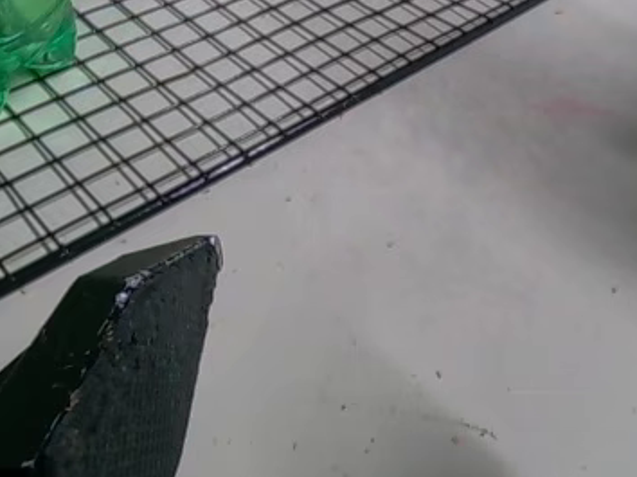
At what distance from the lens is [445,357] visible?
14.7cm

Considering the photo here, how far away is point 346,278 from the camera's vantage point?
0.162 metres

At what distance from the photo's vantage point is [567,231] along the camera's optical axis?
0.168 m

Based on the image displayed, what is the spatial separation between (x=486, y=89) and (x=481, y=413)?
0.106 m

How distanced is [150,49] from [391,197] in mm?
100

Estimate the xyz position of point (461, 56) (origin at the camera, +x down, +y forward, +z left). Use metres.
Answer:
(-0.057, 0.218, -0.045)

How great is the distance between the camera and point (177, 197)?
0.182 meters

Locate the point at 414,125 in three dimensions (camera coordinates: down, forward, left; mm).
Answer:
(-32, 197, -27)

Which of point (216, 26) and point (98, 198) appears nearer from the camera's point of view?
point (98, 198)

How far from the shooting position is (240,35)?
231 mm

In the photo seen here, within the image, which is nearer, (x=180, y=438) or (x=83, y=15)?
(x=180, y=438)

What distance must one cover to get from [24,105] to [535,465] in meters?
0.169

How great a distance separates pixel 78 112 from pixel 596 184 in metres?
0.145

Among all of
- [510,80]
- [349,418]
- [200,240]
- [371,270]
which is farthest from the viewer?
[510,80]

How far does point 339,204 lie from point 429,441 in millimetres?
66

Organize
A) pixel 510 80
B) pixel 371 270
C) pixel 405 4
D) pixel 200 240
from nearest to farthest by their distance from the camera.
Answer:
pixel 200 240 < pixel 371 270 < pixel 510 80 < pixel 405 4

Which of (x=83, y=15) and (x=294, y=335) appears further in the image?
(x=83, y=15)

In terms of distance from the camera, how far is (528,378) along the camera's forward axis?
142 millimetres

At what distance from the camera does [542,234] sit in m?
0.167

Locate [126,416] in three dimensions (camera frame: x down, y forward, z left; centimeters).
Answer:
(1.8, 7.5, 1.9)

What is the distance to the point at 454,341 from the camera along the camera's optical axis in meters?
0.149

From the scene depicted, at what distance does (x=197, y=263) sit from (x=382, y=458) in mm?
58

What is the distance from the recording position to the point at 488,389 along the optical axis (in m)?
0.141
